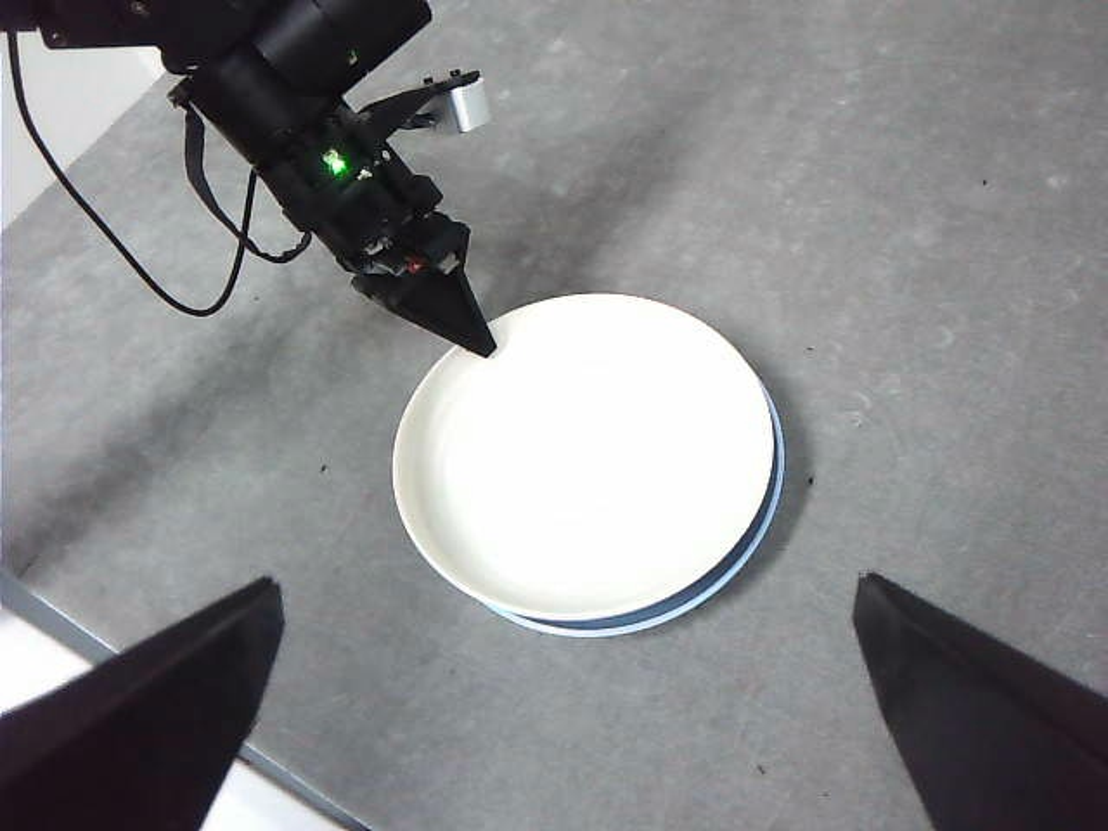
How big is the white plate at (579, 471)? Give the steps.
Physical size: about 20.6 cm
Edge pixels: (399, 503), (767, 411)
Size in pixels = sqrt((767 - 399)^2 + (503 - 411)^2) = 379 px
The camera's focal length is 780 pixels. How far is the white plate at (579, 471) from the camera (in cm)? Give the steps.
Depth = focal length * physical size / size in pixels = 780 * 20.6 / 379 = 42.4 cm
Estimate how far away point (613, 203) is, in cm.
56.3
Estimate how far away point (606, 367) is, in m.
0.470
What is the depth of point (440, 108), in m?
0.409
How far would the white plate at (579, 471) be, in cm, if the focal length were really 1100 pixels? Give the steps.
Depth = focal length * physical size / size in pixels = 1100 * 20.6 / 379 = 59.8 cm
